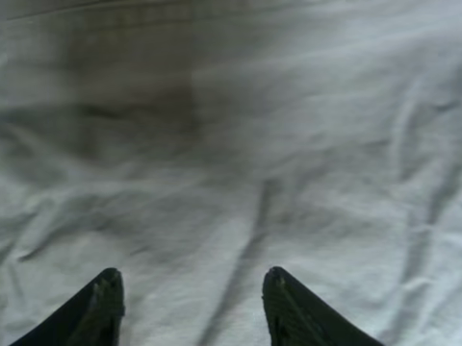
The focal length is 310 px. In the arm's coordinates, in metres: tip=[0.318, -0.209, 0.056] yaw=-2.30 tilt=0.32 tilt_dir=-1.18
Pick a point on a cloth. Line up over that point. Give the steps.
Cloth: at (192, 143)
Going straight down, the gripper lands at: (173, 218)
Offset right in the picture: about 0.009 m
Offset up in the picture: about 0.038 m
Picture right, in the arm's axes = (cos(yaw), sin(yaw)) = (cos(-2.30), sin(-2.30)) = (-0.666, -0.746)
Picture up, in the arm's axes = (-sin(yaw), cos(yaw)) = (0.746, -0.666)
Move = offset right * picture right + offset up * picture up = 0.009 * (-0.666, -0.746) + 0.038 * (0.746, -0.666) = (0.022, -0.032) m
New position = tip + move = (0.318, -0.209) + (0.022, -0.032) = (0.340, -0.241) m
Length of the move = sqrt(0.022^2 + (-0.032)^2) = 0.039 m
Lined up to begin with (within 0.02 m)? 0.039 >= 0.02, so no
